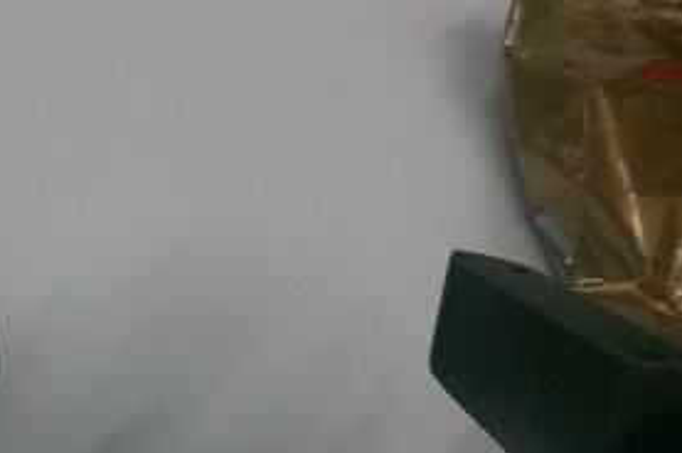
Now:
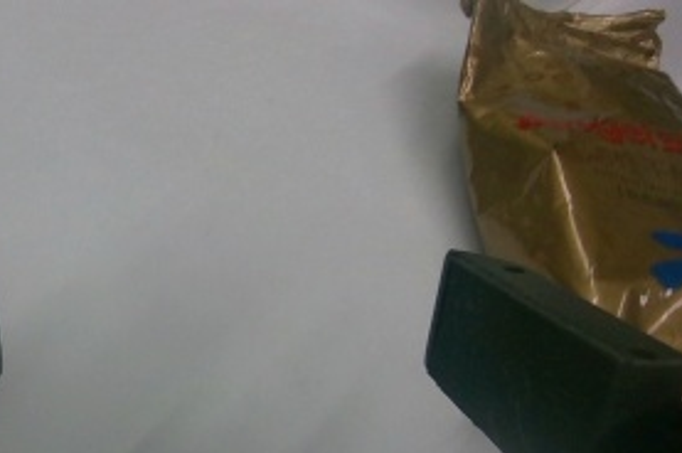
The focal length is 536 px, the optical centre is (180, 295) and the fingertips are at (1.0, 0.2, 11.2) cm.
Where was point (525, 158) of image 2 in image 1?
[569, 92]
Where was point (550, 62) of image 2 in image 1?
[597, 14]
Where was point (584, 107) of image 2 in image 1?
[630, 51]
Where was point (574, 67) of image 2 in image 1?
[622, 18]
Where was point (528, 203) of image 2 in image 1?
[569, 131]
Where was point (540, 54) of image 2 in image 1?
[587, 7]
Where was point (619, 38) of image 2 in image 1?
[668, 0]
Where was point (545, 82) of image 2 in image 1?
[591, 31]
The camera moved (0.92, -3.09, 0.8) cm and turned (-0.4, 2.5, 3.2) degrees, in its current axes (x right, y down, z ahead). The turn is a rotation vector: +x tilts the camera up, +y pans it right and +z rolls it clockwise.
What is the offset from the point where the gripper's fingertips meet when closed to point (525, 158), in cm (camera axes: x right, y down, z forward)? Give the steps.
In image 1: (569, 92)
Lens distortion: small
With the camera's turn undone = (569, 92) rotated by (0.4, -2.5, -3.2) degrees = (524, 74)
Parallax in y = 74 - 158 = -84 px
Pixels from centre = 74 - 295 = -221 px
Depth = (focal length * move down - pixels from centre * move ahead) / parallax = (536 * (-3.09) - (-221) * 0.8) / (-84) = (-1656.24 - (-176.8)) / (-84) = -1479.44 / (-84) = 17.6 cm
Right of the camera: about 11.5 cm
Down from the camera: about -4.6 cm
From the fingertips = (right, down, depth) - fingertips = (11.5, -4.6, 17.6) - (1.0, 0.2, 11.2) = (10.5, -4.8, 6.4) cm
Between the fingers? no
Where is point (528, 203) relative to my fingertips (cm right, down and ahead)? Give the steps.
In image 1: (569, 131)
Lens distortion: small
With the camera's turn undone = (569, 131) rotated by (0.4, -2.5, -3.2) degrees = (526, 112)
Parallax in y = 112 - 203 = -91 px
Pixels from centre = 112 - 295 = -183 px
Depth = (focal length * move down - pixels from centre * move ahead) / parallax = (536 * (-3.09) - (-183) * 0.8) / (-91) = (-1656.24 - (-146.4)) / (-91) = -1509.84 / (-91) = 16.6 cm
Right of the camera = (x - centre x) * depth / focal length = (528 - 180) * 16.6 / 536 = 10.8 cm
Down from the camera = (y - centre y) * depth / focal length = (203 - 295) * 16.6 / 536 = -2.8 cm
From the fingertips = (right, down, depth) - fingertips = (10.8, -2.8, 16.6) - (1.0, 0.2, 11.2) = (9.8, -3.0, 5.4) cm
Between the fingers? no
